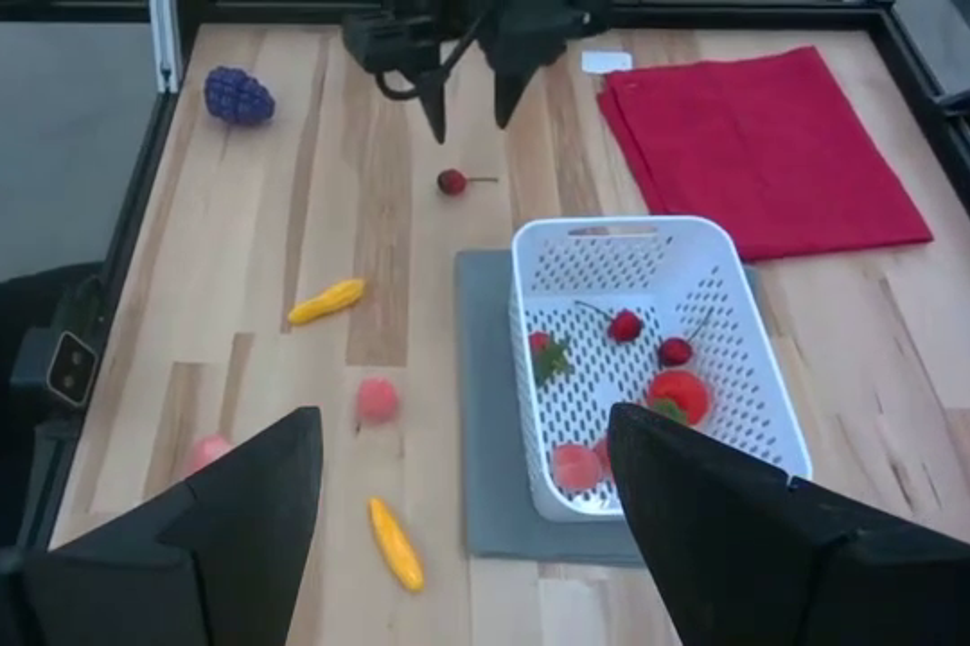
Which side of the fingers is the small red fruit at (627, 325) on, and how far over? No need to be exact. Tell me briefly.
Roughly 0.15 metres right for the small red fruit at (627, 325).
Give me the depth of the small red fruit at (627, 325). No need to be exact. Tell me briefly.
Roughly 0.43 metres.
